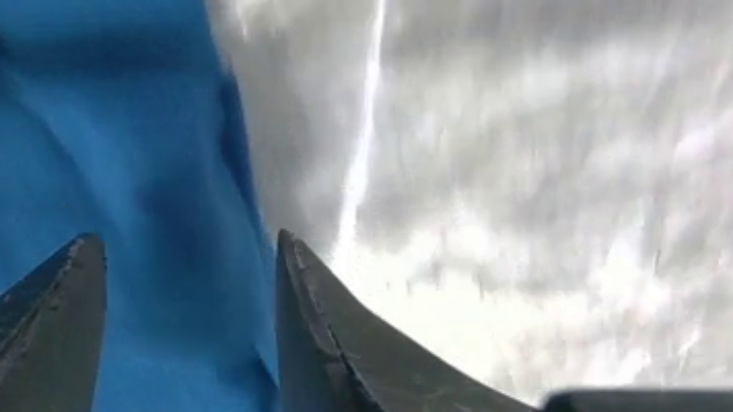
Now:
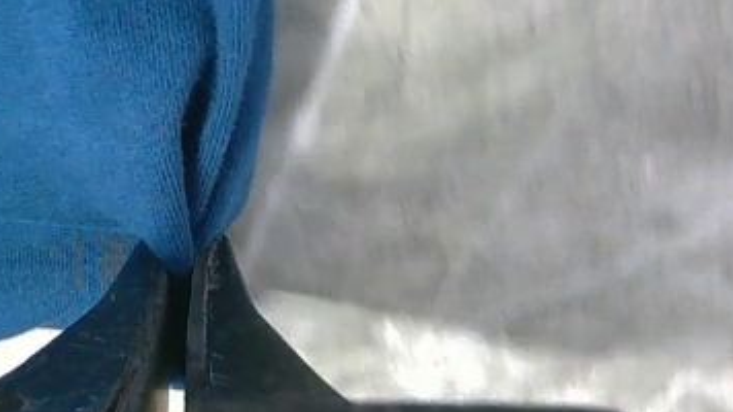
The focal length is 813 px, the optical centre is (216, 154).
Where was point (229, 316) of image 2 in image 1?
on the gripper
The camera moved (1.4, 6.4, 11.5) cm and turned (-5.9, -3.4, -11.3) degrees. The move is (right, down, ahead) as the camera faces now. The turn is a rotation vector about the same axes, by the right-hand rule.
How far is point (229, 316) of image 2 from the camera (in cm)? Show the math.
Match in image 1: it moves with the camera, so can't triangulate
Depth ≈ 10.3 cm
